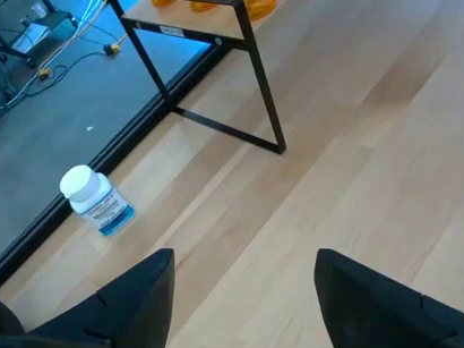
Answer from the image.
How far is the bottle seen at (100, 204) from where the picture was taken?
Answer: 40.8cm
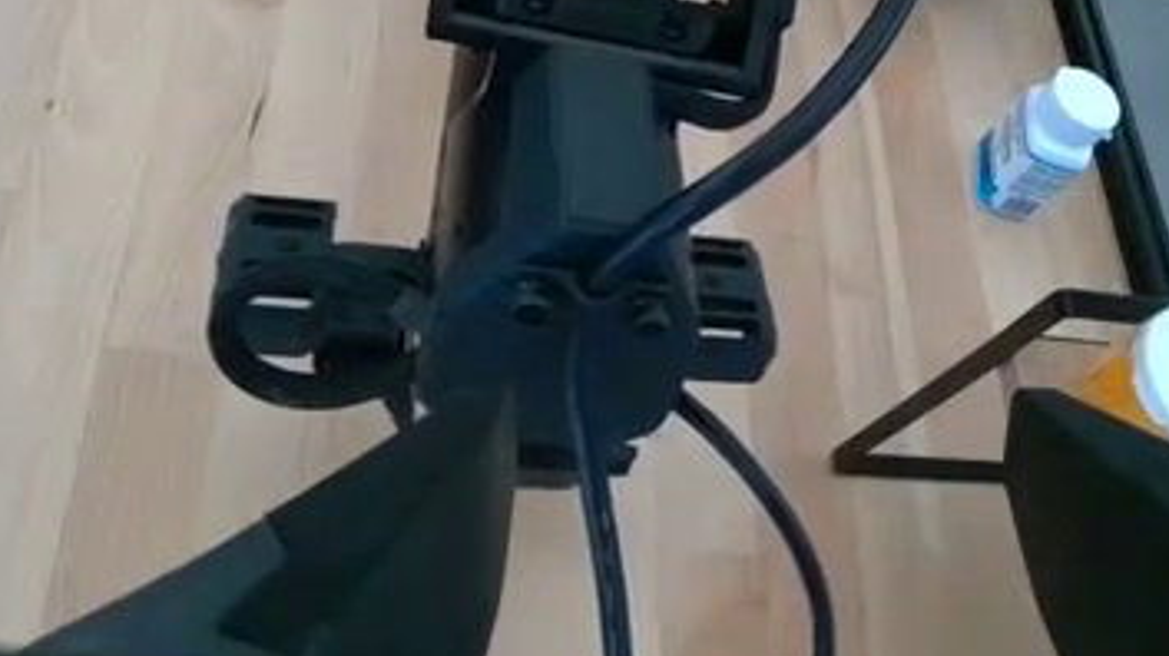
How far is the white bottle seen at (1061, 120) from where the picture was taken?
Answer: 55.7cm
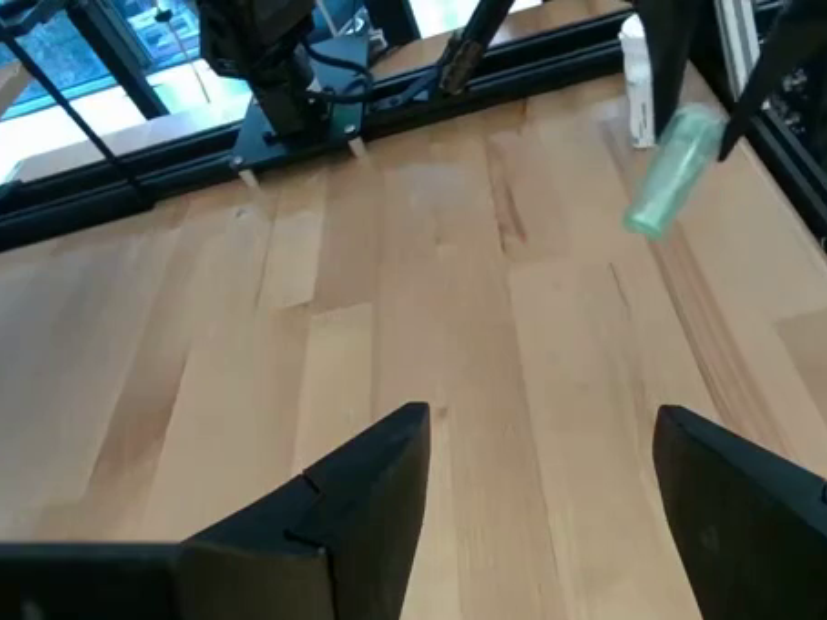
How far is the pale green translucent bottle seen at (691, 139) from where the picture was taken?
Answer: 27.2cm
